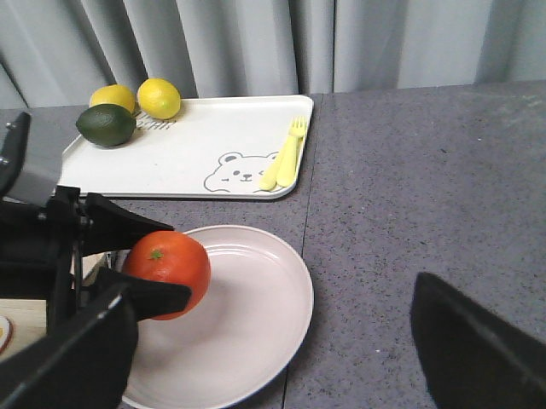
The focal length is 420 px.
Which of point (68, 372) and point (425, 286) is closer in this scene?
point (68, 372)

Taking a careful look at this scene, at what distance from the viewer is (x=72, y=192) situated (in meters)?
0.306

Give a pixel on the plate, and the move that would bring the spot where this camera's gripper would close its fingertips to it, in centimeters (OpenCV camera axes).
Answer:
(247, 340), offset (-2.3, 9.5, 25.1)

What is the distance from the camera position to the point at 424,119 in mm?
619

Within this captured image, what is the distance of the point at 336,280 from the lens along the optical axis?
41.0 cm

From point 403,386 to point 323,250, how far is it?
6.15 inches

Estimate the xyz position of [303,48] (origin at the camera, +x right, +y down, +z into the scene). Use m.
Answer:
(0.056, -0.246, 0.710)

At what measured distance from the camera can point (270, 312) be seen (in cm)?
38.6

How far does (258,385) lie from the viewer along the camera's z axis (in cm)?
31.3

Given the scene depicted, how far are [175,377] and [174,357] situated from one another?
0.019 m

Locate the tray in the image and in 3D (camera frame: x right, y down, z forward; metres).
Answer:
[196, 145], at (-0.113, -0.076, 0.642)

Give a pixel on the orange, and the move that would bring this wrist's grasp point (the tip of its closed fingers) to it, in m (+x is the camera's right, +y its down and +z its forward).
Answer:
(166, 273), offset (-0.081, 0.027, 0.200)

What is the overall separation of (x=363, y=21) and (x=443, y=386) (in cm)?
64.6

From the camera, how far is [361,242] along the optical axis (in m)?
0.444

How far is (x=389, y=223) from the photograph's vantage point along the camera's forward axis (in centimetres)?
46.1

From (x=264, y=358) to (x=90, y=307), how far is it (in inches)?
10.89

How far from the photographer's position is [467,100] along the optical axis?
64.5 cm

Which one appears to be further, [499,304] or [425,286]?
[499,304]

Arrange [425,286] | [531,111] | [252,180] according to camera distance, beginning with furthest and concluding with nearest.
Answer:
[531,111]
[252,180]
[425,286]

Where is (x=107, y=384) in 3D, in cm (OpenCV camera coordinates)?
(-3.7, 4.3, 9.6)
